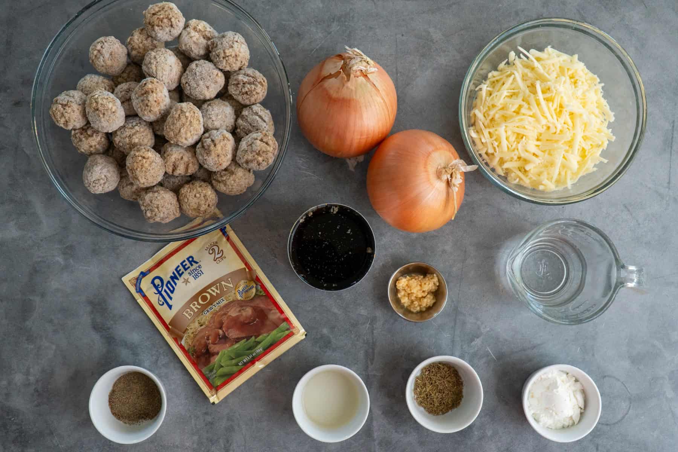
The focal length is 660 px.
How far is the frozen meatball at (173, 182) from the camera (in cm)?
57.0
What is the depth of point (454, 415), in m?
0.65
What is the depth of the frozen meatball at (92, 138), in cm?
55.1
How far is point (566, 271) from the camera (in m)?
0.67
